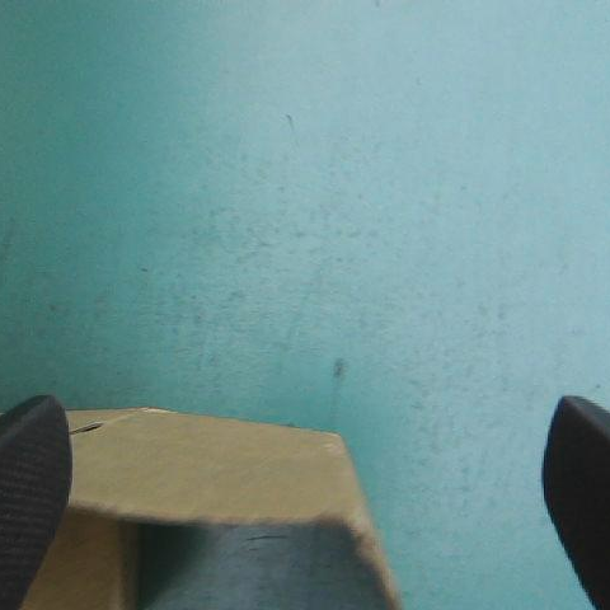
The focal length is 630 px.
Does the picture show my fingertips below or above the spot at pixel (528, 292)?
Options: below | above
below
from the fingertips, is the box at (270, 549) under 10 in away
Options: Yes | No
Yes
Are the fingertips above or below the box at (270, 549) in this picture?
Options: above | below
above
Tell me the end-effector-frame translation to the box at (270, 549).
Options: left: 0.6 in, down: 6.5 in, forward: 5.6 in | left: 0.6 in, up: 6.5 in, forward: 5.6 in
left: 0.6 in, down: 6.5 in, forward: 5.6 in
